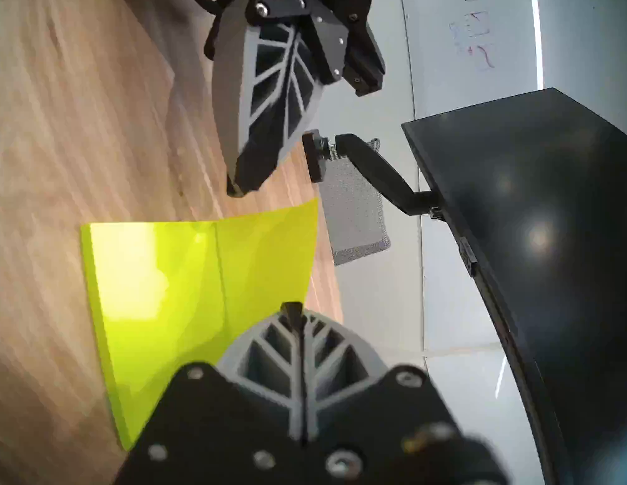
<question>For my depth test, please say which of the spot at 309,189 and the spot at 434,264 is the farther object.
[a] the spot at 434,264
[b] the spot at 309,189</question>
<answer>[a] the spot at 434,264</answer>
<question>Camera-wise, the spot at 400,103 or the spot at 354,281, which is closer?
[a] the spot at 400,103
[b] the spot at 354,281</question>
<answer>[a] the spot at 400,103</answer>
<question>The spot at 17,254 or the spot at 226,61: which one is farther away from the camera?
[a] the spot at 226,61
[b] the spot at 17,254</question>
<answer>[a] the spot at 226,61</answer>
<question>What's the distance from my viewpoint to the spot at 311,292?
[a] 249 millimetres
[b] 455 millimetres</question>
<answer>[b] 455 millimetres</answer>
